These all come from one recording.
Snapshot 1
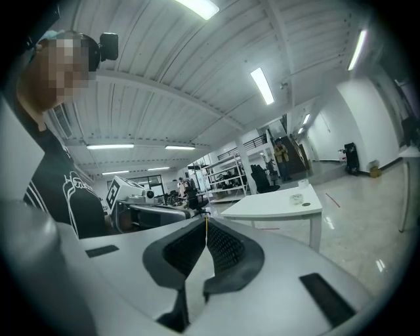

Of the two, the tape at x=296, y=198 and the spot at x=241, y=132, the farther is the spot at x=241, y=132.
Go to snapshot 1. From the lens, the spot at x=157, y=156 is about 4.08 m away.
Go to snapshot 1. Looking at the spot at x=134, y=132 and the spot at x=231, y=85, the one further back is the spot at x=134, y=132.
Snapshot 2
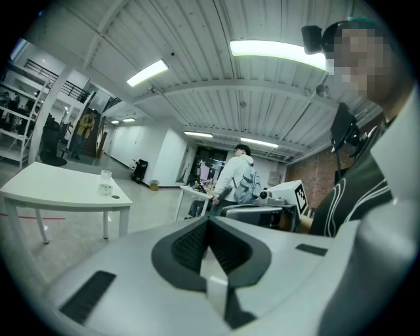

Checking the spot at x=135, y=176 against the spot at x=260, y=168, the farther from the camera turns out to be the spot at x=260, y=168.
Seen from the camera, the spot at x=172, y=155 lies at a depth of 3.77 m.
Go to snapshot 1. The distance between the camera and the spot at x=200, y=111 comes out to 2.21 m.
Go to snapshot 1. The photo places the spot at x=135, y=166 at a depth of 3.95 m.
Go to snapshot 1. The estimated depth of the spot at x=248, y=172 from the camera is 3.62 m.
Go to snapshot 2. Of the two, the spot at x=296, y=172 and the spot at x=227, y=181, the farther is the spot at x=296, y=172.
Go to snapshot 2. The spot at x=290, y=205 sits 0.14 m from the camera.
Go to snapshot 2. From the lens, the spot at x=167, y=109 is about 2.81 m away.
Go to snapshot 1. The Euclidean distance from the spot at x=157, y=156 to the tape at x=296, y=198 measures 4.64 m.
